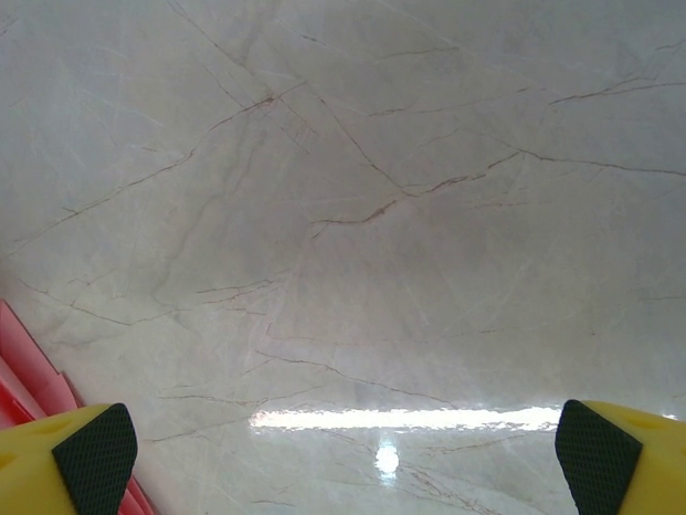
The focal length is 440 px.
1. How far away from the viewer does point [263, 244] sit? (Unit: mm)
154
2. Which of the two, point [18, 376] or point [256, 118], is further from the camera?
point [18, 376]
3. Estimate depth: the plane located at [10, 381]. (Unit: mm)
182
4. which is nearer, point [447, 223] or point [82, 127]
point [447, 223]
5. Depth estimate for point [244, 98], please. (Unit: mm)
150
